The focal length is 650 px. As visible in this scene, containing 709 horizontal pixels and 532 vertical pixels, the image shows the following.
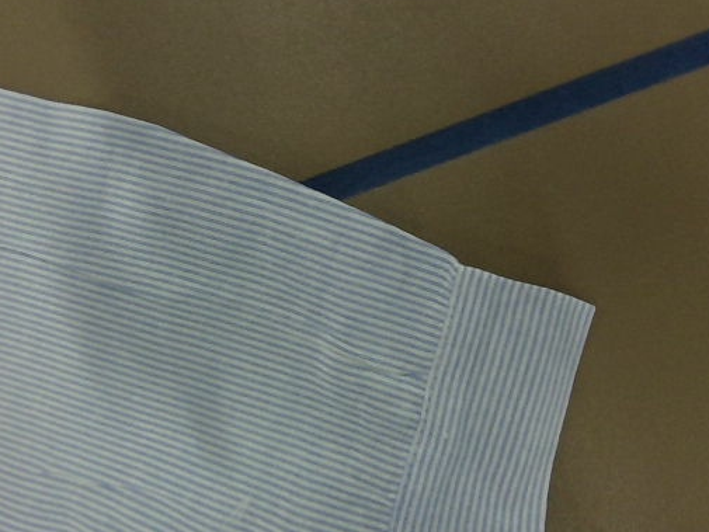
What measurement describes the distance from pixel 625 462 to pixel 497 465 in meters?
0.041

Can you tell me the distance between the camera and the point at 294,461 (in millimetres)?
197

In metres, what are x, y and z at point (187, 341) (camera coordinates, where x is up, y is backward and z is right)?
(-0.024, -0.204, -0.053)

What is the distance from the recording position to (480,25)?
0.198m

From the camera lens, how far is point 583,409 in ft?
0.652

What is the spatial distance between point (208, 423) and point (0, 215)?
96mm

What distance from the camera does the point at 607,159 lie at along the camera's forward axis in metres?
0.196

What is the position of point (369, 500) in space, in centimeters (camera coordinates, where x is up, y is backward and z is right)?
(-6.9, -19.2, 0.5)

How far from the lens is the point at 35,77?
0.691ft

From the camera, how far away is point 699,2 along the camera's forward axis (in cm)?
19.3

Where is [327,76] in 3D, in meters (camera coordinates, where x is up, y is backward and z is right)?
(0.059, -0.202, -0.008)

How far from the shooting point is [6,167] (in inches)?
8.34

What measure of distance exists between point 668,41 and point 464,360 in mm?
113

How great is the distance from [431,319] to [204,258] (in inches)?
2.85

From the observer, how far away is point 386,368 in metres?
0.195

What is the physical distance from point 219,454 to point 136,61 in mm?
127

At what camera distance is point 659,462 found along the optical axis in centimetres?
19.8

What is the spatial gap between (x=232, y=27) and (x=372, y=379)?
118 millimetres
